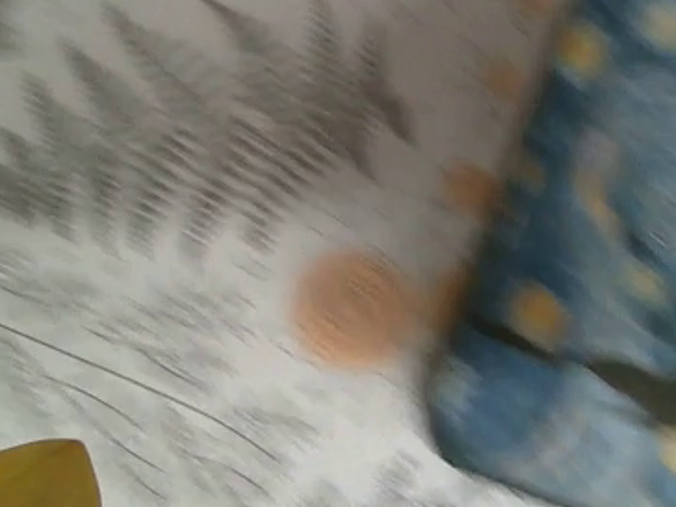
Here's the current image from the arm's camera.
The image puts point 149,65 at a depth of 26.6 centimeters.
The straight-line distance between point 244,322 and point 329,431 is 4.6 centimeters.
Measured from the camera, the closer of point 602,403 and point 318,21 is point 602,403.
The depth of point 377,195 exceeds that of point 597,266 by 8.4 centimeters.
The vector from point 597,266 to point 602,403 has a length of 3.2 centimeters.
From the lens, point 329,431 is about 24.4 centimeters away.
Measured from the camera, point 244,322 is 25.1 centimeters away.
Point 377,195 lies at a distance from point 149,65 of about 9.5 centimeters.
